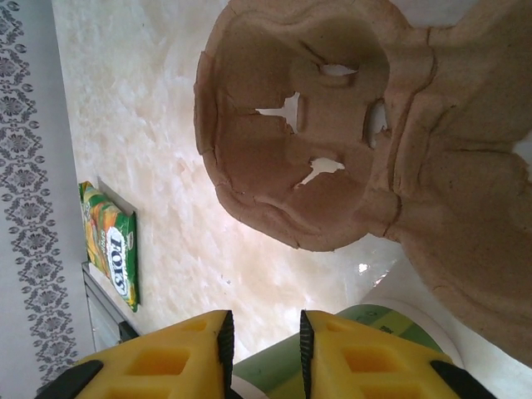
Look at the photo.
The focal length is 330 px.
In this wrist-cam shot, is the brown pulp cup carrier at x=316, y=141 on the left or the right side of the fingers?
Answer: right
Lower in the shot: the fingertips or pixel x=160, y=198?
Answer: the fingertips
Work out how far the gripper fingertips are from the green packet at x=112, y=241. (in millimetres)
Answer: 359 millimetres
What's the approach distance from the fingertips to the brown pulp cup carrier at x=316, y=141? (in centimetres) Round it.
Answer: 10 centimetres
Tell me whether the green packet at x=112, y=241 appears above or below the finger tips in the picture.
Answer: above
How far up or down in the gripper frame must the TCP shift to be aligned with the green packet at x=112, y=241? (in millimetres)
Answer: down by 143 millimetres
